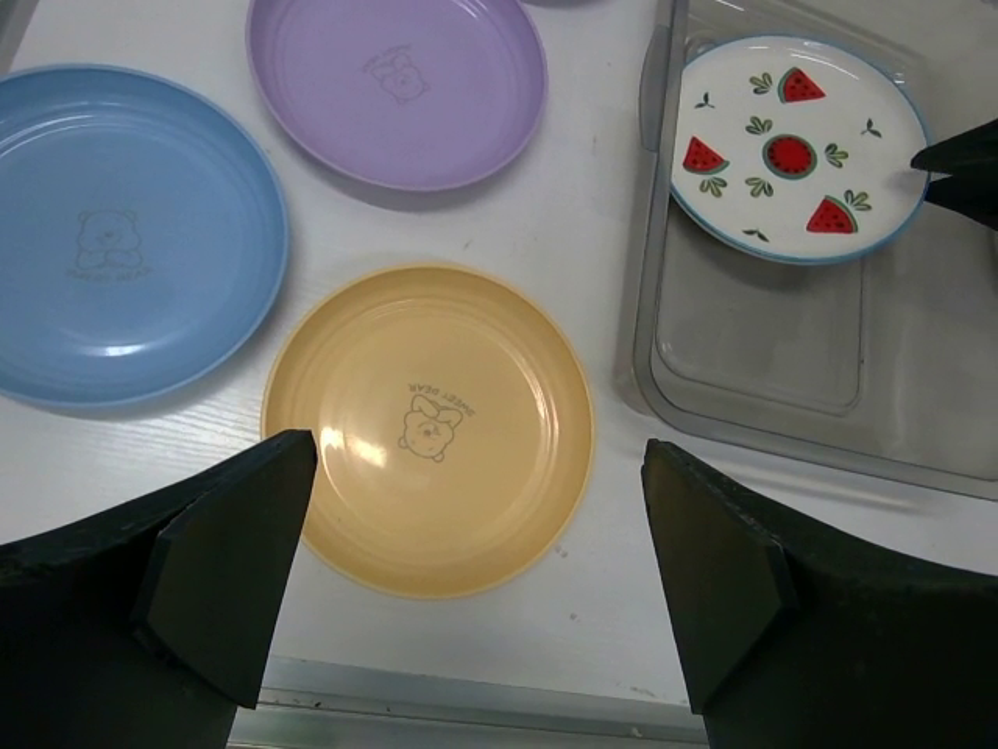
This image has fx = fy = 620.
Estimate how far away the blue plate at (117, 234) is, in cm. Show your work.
Physical span ≈ 18.9 cm
Opposite edges: (144, 75), (144, 398)
Span in the image = 398 - 75 = 323 px
Distance from the camera = focal length × physical span / span in the image = 620 × 18.9 / 323 = 36.3 cm
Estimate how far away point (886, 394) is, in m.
0.49
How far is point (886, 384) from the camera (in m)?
0.49
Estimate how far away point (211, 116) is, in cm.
36.2
